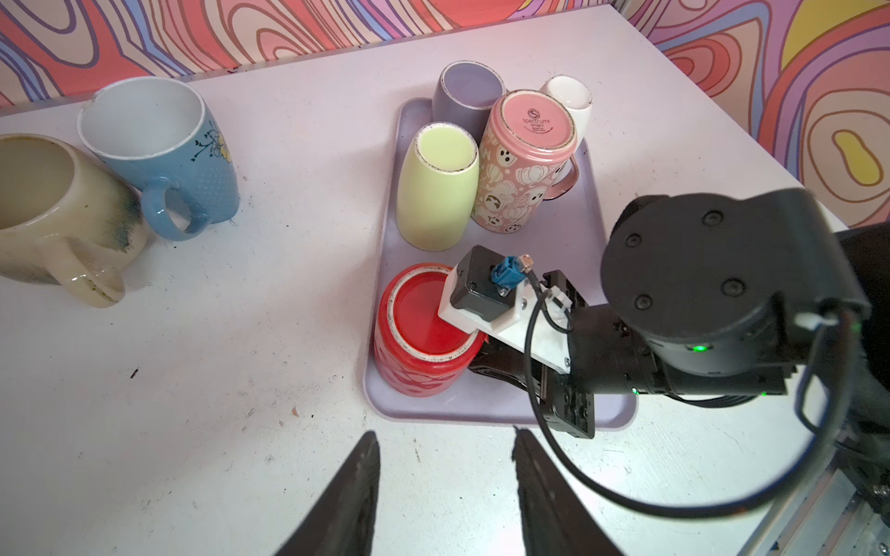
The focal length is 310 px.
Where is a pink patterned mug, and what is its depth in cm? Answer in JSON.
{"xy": [530, 137], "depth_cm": 28.0}
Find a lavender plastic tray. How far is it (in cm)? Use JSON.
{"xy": [563, 234], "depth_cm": 38.8}
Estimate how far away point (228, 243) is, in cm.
31.5
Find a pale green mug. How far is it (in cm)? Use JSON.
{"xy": [440, 167], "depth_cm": 26.2}
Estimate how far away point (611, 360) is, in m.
0.191
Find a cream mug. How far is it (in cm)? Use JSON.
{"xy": [85, 217], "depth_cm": 22.7}
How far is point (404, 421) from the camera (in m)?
0.266
